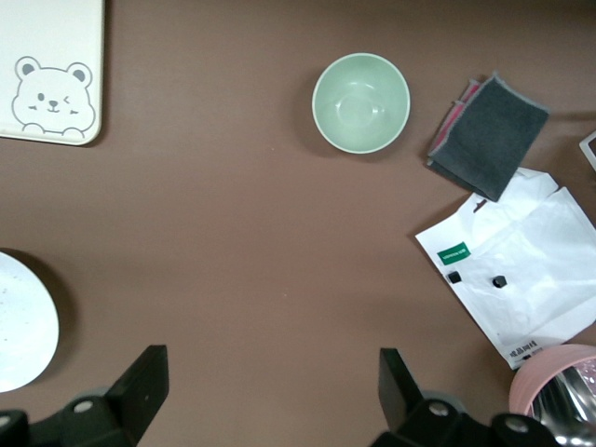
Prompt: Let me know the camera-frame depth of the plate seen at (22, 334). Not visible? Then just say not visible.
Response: About 540 millimeters.

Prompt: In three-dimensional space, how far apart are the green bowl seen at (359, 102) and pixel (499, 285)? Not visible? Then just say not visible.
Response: About 335 millimeters.

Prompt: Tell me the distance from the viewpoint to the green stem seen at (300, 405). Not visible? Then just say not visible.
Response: not visible

